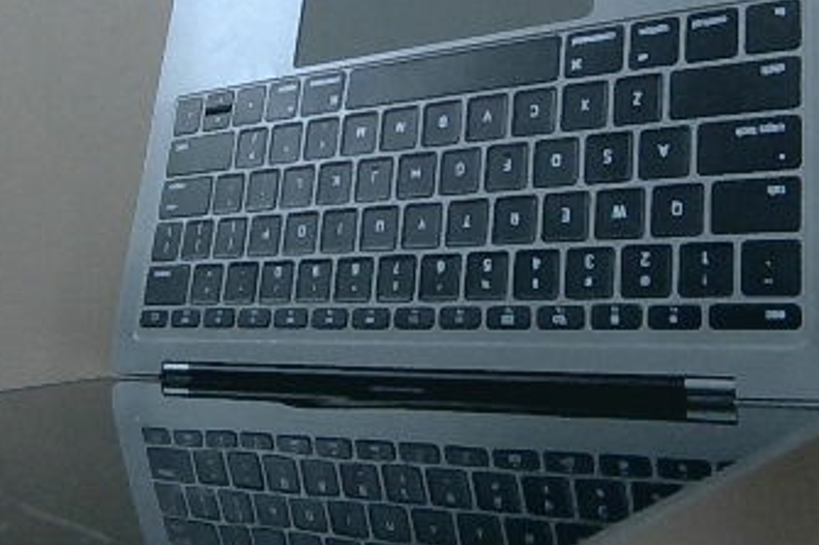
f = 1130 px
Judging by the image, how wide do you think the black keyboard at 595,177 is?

About 10.1 cm

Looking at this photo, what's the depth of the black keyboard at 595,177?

About 36.3 cm

